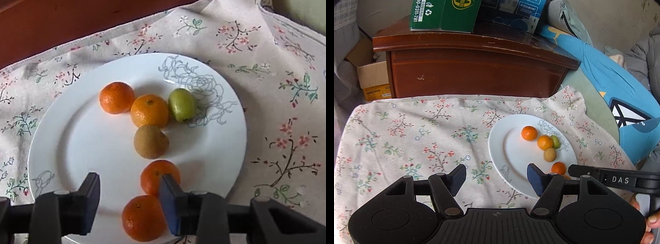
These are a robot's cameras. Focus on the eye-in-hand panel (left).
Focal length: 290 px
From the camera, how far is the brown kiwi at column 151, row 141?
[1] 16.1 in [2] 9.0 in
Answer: [2] 9.0 in
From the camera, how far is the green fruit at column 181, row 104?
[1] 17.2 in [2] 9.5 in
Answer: [2] 9.5 in
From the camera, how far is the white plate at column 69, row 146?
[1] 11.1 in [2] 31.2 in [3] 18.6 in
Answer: [1] 11.1 in
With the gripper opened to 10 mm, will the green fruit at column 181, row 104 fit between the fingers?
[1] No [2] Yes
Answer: [1] No
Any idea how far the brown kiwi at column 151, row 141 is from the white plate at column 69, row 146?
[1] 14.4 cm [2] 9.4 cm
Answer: [2] 9.4 cm
